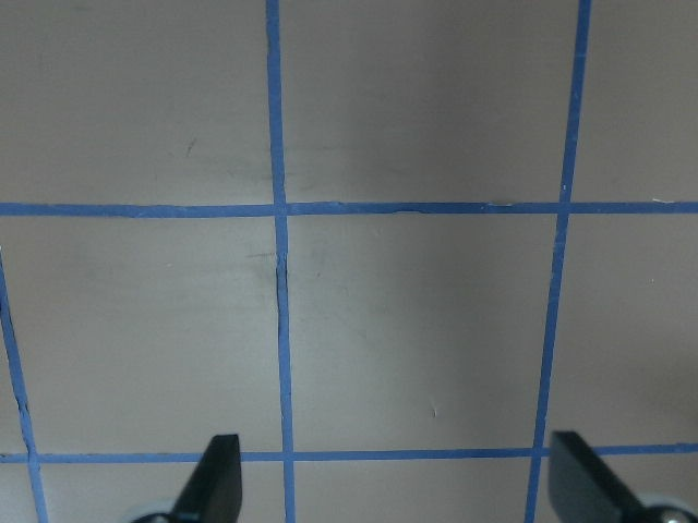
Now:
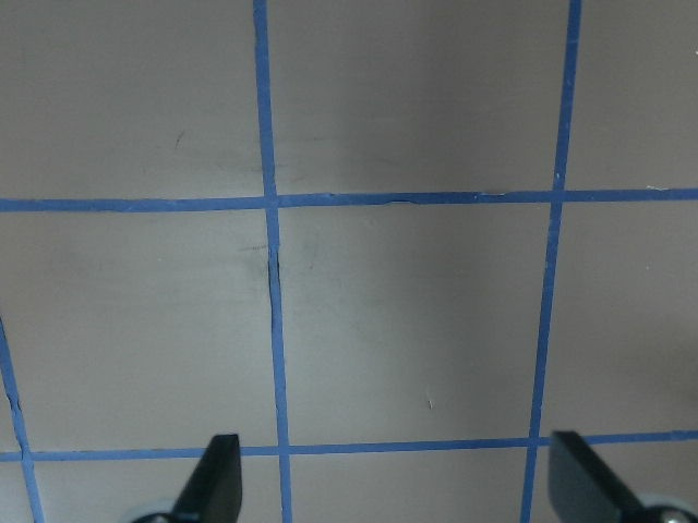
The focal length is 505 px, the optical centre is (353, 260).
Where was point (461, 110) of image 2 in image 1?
[470, 122]
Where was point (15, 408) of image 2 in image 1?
[23, 409]
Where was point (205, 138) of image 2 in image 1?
[216, 146]
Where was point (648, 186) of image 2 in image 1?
[654, 199]
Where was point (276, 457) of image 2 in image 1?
[280, 462]
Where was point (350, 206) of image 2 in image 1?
[358, 215]
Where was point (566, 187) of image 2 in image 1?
[572, 199]
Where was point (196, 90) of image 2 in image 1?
[209, 99]
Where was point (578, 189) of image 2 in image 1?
[584, 200]
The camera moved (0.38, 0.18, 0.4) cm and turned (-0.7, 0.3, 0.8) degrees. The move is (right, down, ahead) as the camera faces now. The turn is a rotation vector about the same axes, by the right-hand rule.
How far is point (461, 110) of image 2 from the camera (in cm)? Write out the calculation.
Match in image 1: (470, 122)
Lens distortion: small
Corrected for the turn = (470, 122) rotated by (0.7, -0.3, -0.8) degrees = (466, 114)
Parallax in x = 466 − 461 = 5 px, too small to triangulate
Depth ≈ 40.4 cm
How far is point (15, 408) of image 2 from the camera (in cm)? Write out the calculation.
Match in image 1: (23, 409)
Lens distortion: small
Corrected for the turn = (23, 409) rotated by (0.7, -0.3, -0.8) degrees = (22, 407)
Parallax in x = 22 − 15 = 7 px, too small to triangulate
Depth ≈ 45.8 cm
